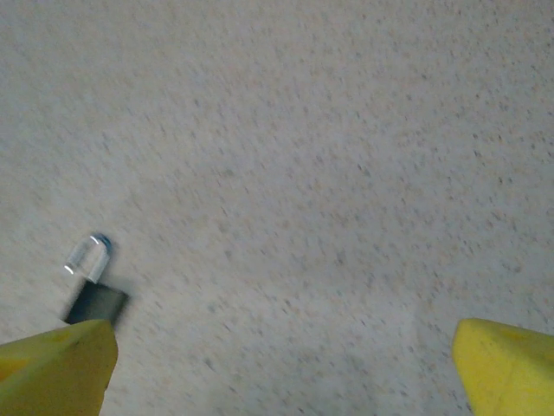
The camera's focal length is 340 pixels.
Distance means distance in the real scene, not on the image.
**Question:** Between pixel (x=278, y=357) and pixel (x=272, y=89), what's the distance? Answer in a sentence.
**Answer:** The real-world distance between pixel (x=278, y=357) and pixel (x=272, y=89) is approximately 0.205 meters.

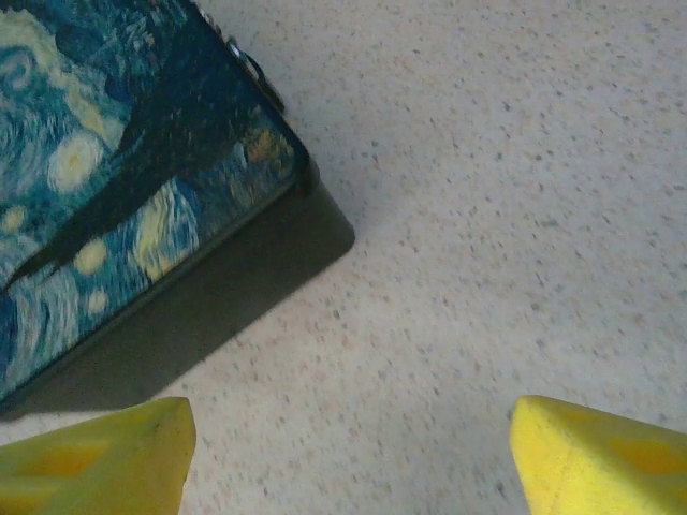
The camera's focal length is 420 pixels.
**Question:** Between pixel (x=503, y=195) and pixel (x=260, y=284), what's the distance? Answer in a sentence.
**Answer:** The real-world distance between pixel (x=503, y=195) and pixel (x=260, y=284) is approximately 0.136 meters.

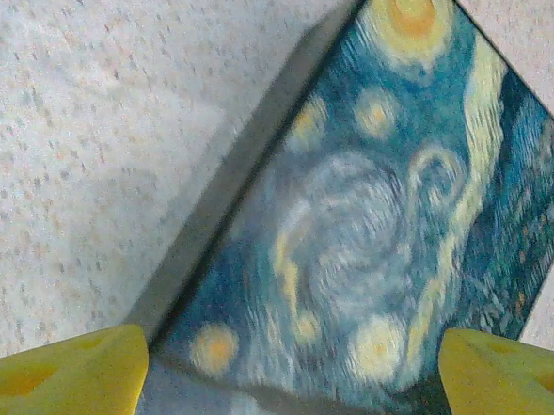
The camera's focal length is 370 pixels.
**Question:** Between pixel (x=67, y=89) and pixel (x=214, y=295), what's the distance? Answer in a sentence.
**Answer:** The real-world distance between pixel (x=67, y=89) and pixel (x=214, y=295) is approximately 0.134 meters.

